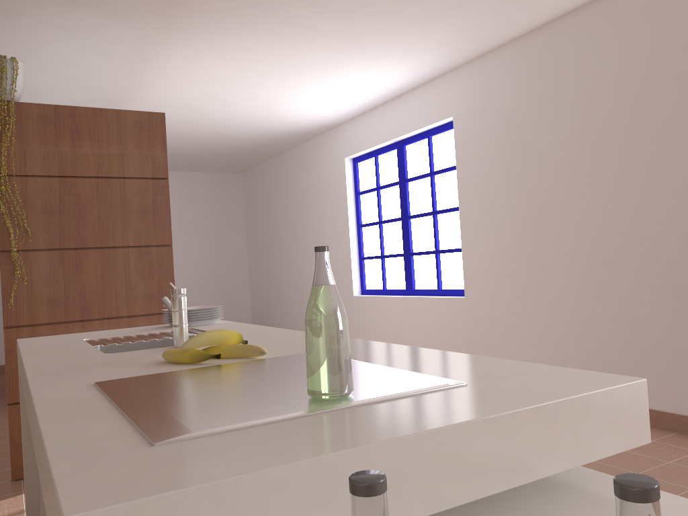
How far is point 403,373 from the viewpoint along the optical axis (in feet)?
3.50

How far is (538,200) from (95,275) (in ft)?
9.24

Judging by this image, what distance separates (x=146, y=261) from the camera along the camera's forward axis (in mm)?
3483

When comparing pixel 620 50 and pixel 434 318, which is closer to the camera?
pixel 620 50

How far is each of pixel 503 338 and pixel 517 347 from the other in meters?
0.14

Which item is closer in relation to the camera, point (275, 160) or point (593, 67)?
point (593, 67)

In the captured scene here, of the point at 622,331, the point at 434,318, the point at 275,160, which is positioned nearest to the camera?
the point at 622,331

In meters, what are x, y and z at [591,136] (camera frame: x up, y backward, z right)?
(0.74, -3.61, 1.50)

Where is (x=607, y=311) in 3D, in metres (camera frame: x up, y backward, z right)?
(-0.32, -3.58, 1.58)

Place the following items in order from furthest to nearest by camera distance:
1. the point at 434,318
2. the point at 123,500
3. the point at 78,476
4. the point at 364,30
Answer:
the point at 434,318
the point at 364,30
the point at 78,476
the point at 123,500

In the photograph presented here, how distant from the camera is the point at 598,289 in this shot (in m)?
3.62

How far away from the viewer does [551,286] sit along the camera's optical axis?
12.9ft

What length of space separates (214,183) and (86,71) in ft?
14.4

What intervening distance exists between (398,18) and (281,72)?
3.86ft

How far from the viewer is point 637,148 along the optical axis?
336 cm

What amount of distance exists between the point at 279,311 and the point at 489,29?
4852 mm

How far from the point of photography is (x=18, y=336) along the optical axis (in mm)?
3142

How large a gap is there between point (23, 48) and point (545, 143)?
338 centimetres

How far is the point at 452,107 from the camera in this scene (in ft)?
15.4

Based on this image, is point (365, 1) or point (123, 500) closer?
point (123, 500)

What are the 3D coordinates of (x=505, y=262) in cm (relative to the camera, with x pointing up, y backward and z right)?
(-3, -428, 116)

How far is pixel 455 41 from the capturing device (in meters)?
4.08

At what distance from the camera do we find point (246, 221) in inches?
345
